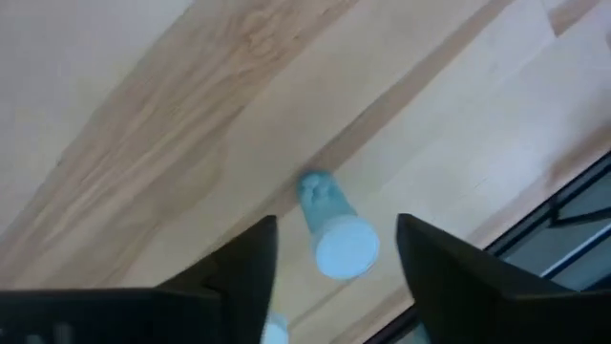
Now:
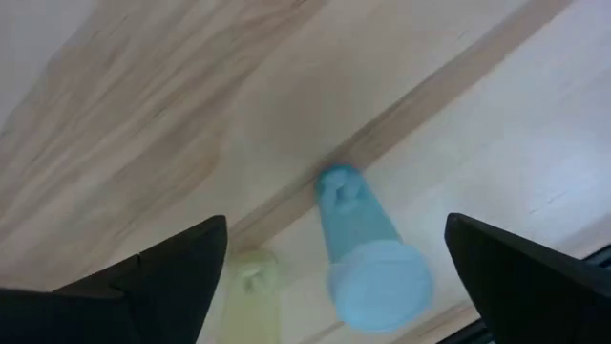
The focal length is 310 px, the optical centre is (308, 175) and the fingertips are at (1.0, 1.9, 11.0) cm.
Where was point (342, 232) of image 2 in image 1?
[318, 219]
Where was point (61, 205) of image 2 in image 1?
[101, 216]
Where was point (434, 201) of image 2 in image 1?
[389, 192]
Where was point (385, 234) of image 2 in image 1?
[346, 212]
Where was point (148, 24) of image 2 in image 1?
[169, 78]
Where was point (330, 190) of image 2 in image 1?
[308, 190]
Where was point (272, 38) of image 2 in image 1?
[259, 83]
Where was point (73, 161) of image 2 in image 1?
[110, 181]
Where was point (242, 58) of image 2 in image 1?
[237, 99]
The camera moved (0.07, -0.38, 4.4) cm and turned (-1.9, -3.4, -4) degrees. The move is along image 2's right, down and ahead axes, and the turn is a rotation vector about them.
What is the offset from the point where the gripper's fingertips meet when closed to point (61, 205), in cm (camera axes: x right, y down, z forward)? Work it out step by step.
Match in image 1: (101, 216)
Lens distortion: small
Without the rotation = (101, 216) rotated by (1.9, 3.4, 4) degrees = (125, 191)
Disparity in x = 125 - 61 = 64 px
Pixels from centre = 125 - 308 = -183 px
Depth = (focal length * move right - pixels from centre * move ahead) / disparity = (310 * 0.07 - (-183) * 4.4) / 64 = (21.7 - (-805.2)) / 64 = 826.9 / 64 = 12.9 cm
Right of the camera = (x - centre x) * depth / focal length = (61 - 308) * 12.9 / 310 = -10.3 cm
Down from the camera = (y - centre y) * depth / focal length = (205 - 175) * 12.9 / 310 = 1.2 cm
Offset = (right, down, depth) - fingertips = (-10.3, 1.2, 12.9) - (1.0, 1.9, 11.0) = (-11.3, -0.7, 1.9) cm
Would the fingertips close on that exact spot? no
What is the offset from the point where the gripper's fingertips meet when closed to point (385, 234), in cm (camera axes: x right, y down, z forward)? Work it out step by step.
Match in image 1: (346, 212)
Lens distortion: small
Without the rotation = (346, 212) rotated by (1.9, 3.4, 4) degrees = (362, 205)
Disparity in y = 205 - 234 = -29 px
Pixels from centre = 205 - 175 = 30 px
Depth = (focal length * move down - pixels from centre * move ahead) / disparity = (310 * (-0.38) - 30 * 4.4) / (-29) = (-117.8 - 132) / (-29) = -249.8 / (-29) = 8.6 cm
Right of the camera = (x - centre x) * depth / focal length = (385 - 308) * 8.6 / 310 = 2.1 cm
Down from the camera = (y - centre y) * depth / focal length = (234 - 175) * 8.6 / 310 = 1.6 cm
Offset = (right, down, depth) - fingertips = (2.1, 1.6, 8.6) - (1.0, 1.9, 11.0) = (1.1, -0.3, -2.4) cm
Would the fingertips close on that exact spot? maybe
